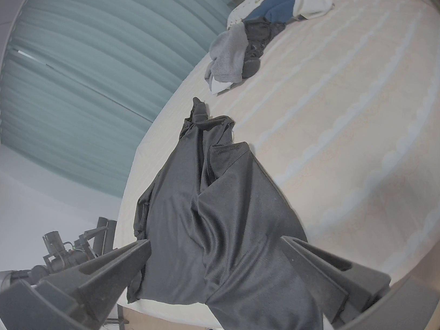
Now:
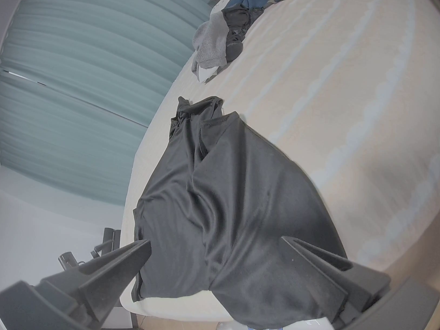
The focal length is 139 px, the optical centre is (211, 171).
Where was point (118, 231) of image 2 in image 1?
[113, 222]
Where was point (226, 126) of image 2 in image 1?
[235, 158]
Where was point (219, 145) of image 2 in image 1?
[226, 176]
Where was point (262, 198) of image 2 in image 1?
[261, 237]
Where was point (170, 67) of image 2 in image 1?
[181, 64]
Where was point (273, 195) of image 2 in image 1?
[270, 237]
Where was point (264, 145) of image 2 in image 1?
[270, 186]
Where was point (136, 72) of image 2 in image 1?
[146, 66]
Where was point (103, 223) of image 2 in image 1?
[97, 212]
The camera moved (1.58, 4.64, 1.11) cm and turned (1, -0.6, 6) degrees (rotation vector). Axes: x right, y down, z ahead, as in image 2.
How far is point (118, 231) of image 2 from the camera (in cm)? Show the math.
Same point in image 1: (113, 222)
Lens distortion: too large to triangulate
Depth by eye ≈ 196.5 cm
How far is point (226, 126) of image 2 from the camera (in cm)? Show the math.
Same point in image 1: (235, 158)
Lens distortion: small
With the camera's turn undone = (235, 158) rotated by (-1, 0.6, -6) degrees = (235, 158)
Shift in y = 158 - 126 = 32 px
Pixels from centre = 158 - 171 = -13 px
Depth = (focal length * move down - pixels from centre * move ahead) / shift = (139 * 4.64 - (-13) * 1.11) / 32 = (644.96 - (-14.43)) / 32 = 659.39 / 32 = 20.6 cm
